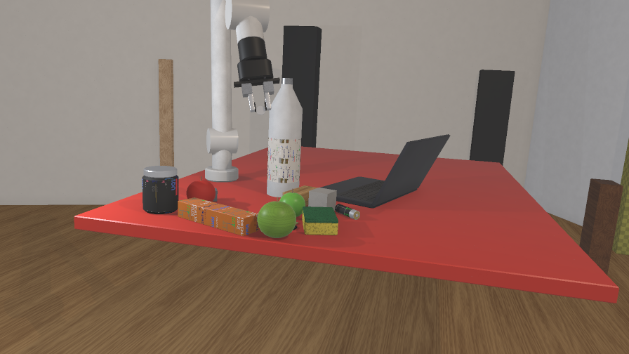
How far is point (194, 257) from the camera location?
2680 mm

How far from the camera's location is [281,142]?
121.2 centimetres

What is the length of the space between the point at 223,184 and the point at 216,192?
20.3 cm

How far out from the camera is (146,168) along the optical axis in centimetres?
104.2

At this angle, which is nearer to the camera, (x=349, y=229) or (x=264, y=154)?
(x=349, y=229)

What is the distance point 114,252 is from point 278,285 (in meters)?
1.031

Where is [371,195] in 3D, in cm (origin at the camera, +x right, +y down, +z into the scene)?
(15.4, 5.0, 125.8)

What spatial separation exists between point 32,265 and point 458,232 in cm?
232.4

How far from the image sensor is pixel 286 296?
2.254 m

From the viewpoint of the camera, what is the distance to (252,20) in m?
0.998

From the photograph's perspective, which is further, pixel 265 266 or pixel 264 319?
pixel 265 266

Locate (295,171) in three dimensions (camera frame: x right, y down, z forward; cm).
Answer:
(-4.9, -1.4, 124.3)

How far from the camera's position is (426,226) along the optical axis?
104.5cm

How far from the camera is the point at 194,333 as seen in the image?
188.4 cm

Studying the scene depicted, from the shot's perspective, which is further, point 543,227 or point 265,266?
point 265,266

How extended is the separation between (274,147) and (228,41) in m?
0.383

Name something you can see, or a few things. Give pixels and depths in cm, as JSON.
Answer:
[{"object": "battery", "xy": [347, 211], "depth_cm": 107.8}, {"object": "sponge", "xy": [319, 220], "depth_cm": 94.0}, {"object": "laptop", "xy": [398, 178], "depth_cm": 119.4}, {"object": "jar", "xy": [160, 189], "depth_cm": 101.9}]

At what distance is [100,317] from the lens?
1972 mm
